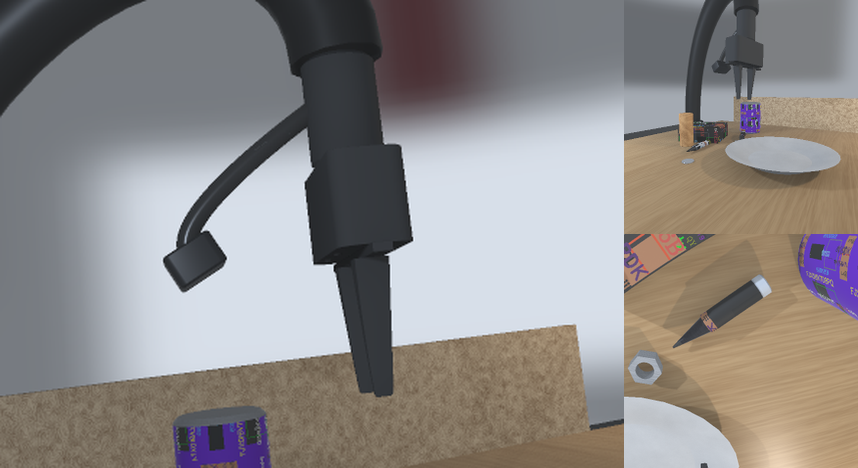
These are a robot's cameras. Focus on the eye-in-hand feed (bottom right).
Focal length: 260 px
In camera coordinates, the surface at (x=733, y=374) has a depth of 24.1 centimetres.
From the viewpoint of this photo, the nut @ (x=643, y=374) is 21.7 centimetres away.
Measured from the camera, the closer of the plate @ (x=642, y=457) and the marker @ (x=728, y=308) is the marker.
The surface at (x=718, y=403) sits 25.2 centimetres from the camera.
When the surface at (x=727, y=252) and the surface at (x=695, y=464) are compared by camera distance, the farther is the surface at (x=695, y=464).
In camera coordinates, the surface at (x=748, y=270) has a depth of 20.5 centimetres.
The depth of the surface at (x=827, y=464) is 33.0 centimetres.
